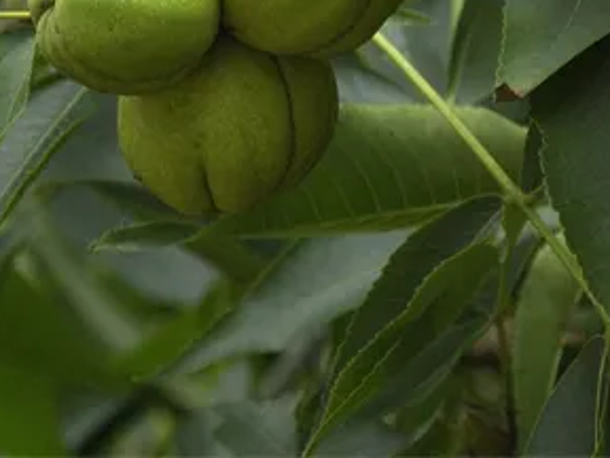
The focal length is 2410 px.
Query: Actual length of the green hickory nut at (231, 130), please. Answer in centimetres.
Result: Around 3.7 centimeters long.
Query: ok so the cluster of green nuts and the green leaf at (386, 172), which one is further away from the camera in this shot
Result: The green leaf is further.
